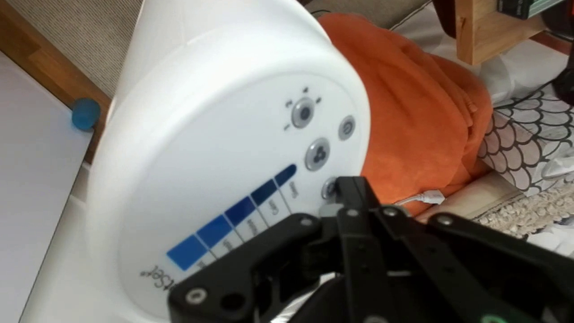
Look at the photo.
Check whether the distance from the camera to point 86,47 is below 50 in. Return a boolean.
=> true
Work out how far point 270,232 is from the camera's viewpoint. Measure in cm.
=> Maybe 11.3 cm.
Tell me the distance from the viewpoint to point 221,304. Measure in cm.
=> Its depth is about 8.5 cm.
